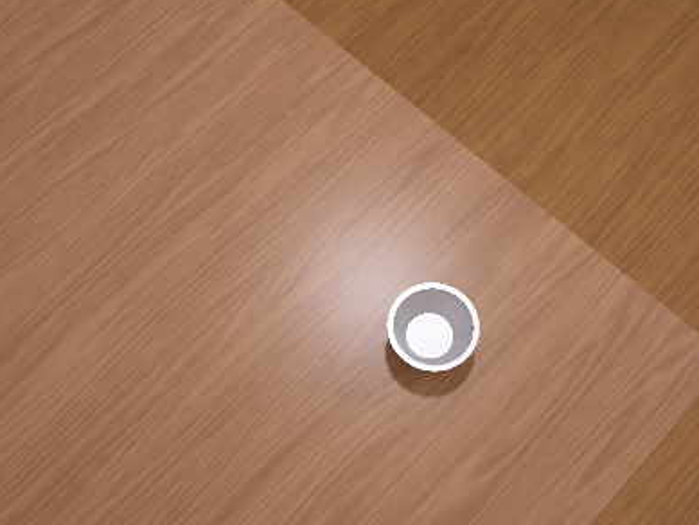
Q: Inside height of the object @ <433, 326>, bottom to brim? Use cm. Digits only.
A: 3.2
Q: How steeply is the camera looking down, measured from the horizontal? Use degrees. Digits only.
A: 68
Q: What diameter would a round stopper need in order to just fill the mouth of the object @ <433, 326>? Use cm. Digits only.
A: 7.1
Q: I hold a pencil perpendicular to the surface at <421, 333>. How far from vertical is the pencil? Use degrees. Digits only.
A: 0
